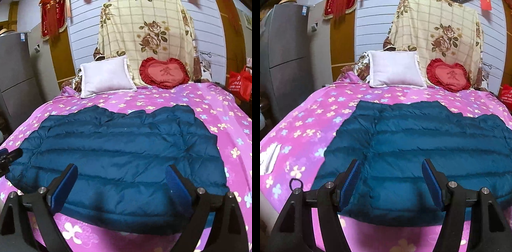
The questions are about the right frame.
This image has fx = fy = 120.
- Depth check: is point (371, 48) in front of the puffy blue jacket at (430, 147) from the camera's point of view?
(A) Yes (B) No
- (B) No
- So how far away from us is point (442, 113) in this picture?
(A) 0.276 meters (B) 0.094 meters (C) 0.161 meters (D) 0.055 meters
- (A) 0.276 meters
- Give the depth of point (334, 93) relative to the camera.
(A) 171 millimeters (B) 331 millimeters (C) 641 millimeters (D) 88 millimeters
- (C) 641 millimeters
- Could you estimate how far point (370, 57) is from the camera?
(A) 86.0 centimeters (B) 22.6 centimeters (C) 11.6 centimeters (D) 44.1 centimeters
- (A) 86.0 centimeters
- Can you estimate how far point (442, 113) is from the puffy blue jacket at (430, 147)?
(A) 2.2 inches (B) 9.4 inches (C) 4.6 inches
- (C) 4.6 inches
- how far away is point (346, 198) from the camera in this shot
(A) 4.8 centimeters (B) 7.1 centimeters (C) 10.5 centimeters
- (B) 7.1 centimeters
